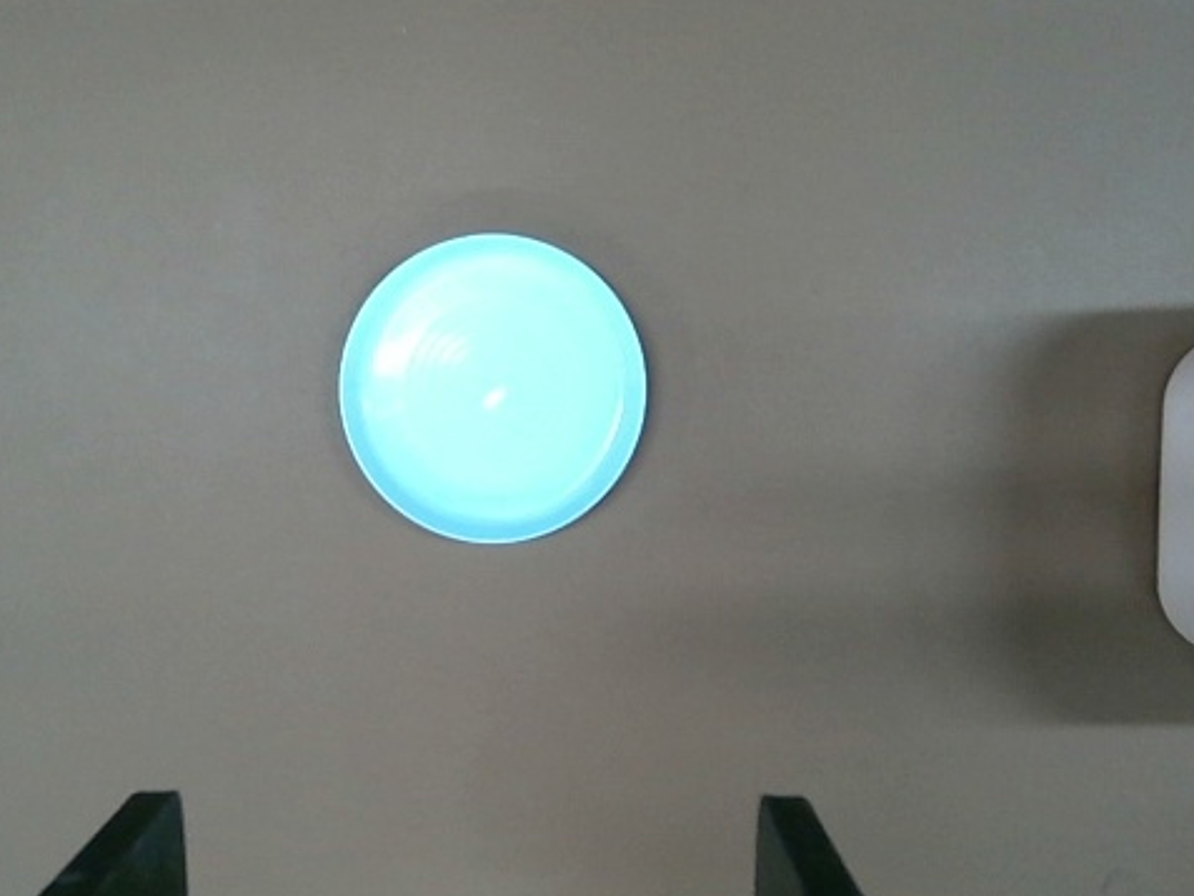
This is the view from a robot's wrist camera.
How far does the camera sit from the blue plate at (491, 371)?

59.9 cm

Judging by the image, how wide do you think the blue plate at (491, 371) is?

18.5 cm

